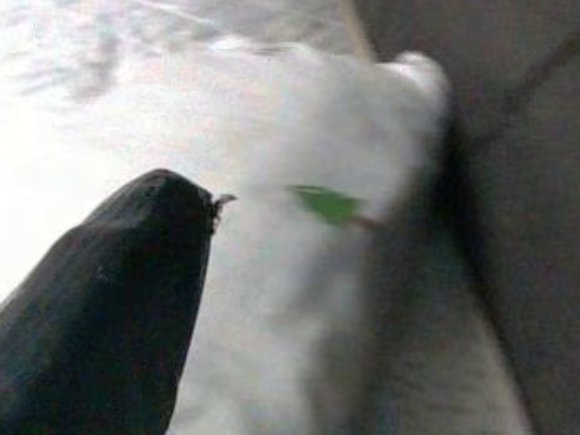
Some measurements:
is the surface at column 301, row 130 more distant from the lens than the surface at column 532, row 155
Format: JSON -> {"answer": true}
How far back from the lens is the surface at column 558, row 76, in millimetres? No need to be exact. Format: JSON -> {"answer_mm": 349}
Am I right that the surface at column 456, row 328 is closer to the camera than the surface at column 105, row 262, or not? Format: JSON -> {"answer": false}
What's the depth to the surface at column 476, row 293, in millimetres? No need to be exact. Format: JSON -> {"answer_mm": 538}
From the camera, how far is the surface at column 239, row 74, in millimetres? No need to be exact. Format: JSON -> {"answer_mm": 545}
